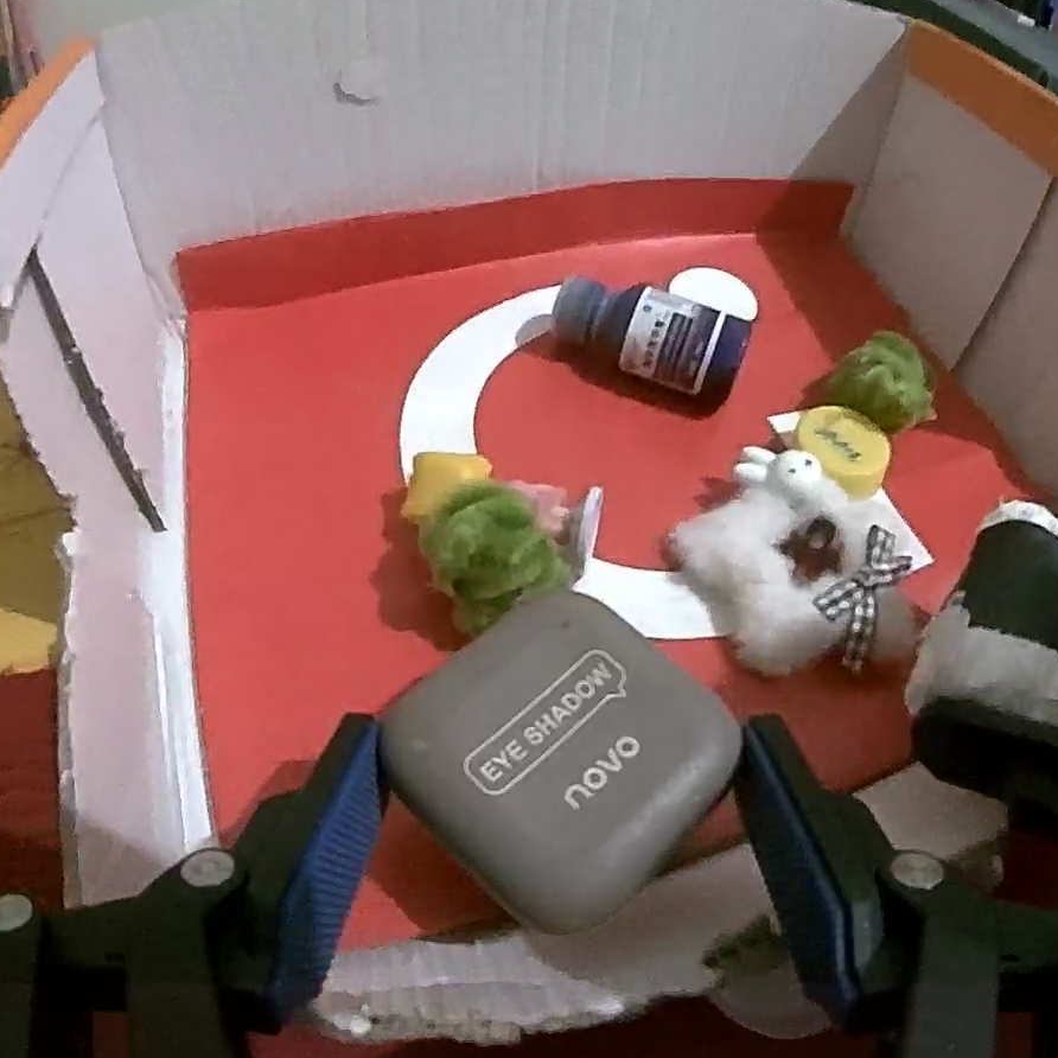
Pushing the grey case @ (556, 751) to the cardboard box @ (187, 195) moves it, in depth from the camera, farther
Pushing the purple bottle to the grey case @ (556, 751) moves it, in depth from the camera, closer
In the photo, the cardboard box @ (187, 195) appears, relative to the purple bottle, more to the left.
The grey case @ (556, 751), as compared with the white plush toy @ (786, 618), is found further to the left in the image.
